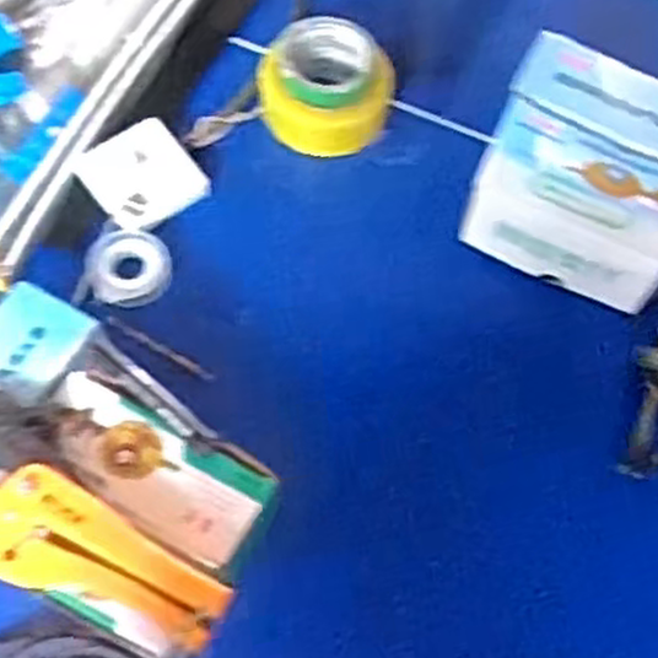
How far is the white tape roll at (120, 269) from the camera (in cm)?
83.5
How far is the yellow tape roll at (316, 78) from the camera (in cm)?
90.2
